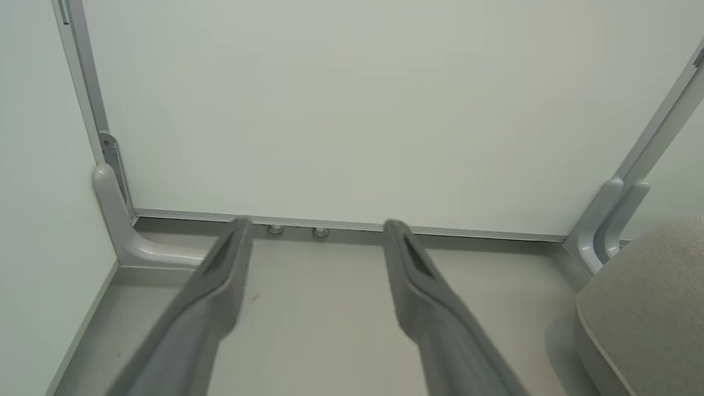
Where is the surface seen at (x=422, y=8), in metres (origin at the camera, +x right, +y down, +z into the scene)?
(0.099, -0.269, 0.521)

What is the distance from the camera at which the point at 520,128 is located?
2.184ft

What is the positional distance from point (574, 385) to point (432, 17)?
0.644 meters

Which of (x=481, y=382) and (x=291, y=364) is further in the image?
(x=291, y=364)

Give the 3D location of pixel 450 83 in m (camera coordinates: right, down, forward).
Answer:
(0.157, -0.184, 0.596)

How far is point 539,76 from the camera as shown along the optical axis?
0.613 metres

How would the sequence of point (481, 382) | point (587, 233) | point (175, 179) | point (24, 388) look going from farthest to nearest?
point (587, 233)
point (175, 179)
point (24, 388)
point (481, 382)

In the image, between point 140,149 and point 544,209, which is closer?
point 140,149

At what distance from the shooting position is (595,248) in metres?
0.870

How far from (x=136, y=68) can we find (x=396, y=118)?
41.9 centimetres

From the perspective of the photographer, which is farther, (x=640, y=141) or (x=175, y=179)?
(x=640, y=141)

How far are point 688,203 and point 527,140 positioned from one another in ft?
1.568

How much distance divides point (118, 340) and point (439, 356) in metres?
0.619

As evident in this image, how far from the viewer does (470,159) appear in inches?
27.15

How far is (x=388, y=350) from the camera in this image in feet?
1.996

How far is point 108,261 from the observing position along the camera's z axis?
1.647ft

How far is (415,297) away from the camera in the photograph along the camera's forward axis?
0.083 m

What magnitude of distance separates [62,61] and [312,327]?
0.524 metres

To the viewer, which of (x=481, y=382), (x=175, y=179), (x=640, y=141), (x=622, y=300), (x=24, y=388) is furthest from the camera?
(x=640, y=141)

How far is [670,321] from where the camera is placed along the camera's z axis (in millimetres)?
465

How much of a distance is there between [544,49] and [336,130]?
1.131 feet

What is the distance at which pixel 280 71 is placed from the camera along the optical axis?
21.24 inches

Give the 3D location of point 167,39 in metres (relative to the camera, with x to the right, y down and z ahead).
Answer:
(-0.263, -0.230, 0.485)
